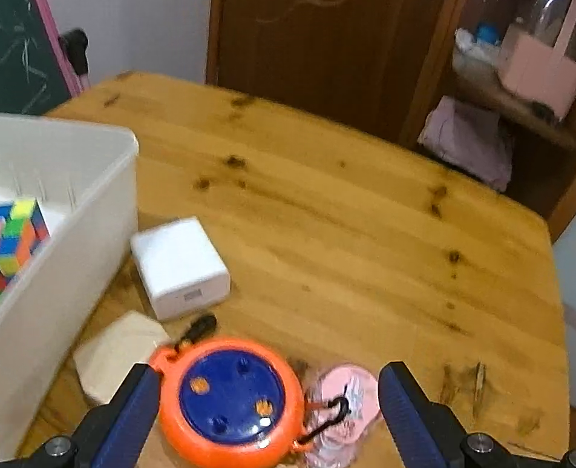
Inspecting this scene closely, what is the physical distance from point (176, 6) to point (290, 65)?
48.9 cm

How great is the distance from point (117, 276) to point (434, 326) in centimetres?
24.2

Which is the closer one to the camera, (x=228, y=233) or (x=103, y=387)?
(x=103, y=387)

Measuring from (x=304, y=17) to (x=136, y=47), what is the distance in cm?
59.8

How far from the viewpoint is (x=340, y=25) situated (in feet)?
3.836

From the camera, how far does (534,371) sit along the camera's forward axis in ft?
0.810

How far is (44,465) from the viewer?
5.5 cm

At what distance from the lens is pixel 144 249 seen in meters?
0.236

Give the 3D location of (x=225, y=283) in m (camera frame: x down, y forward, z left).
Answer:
(0.032, 0.242, 0.041)

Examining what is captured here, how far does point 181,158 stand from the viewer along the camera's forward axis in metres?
0.367

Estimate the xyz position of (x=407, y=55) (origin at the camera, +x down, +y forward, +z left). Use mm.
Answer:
(-621, 1139, -413)

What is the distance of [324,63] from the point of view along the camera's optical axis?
1.293m

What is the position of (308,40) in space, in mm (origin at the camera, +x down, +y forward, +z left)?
(-720, 1252, -81)

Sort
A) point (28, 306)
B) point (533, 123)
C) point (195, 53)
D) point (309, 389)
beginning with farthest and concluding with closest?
point (195, 53) > point (533, 123) > point (309, 389) > point (28, 306)

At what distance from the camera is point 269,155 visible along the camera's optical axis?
1.284ft

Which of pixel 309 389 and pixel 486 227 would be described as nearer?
pixel 309 389

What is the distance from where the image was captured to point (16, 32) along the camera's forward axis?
45.7 centimetres

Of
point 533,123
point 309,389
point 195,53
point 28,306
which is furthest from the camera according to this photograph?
point 195,53

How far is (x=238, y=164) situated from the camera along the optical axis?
1.215 ft

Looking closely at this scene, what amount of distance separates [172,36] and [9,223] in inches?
48.48

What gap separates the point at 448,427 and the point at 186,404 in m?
0.132

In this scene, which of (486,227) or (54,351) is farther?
(486,227)

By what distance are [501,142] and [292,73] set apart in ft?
2.657
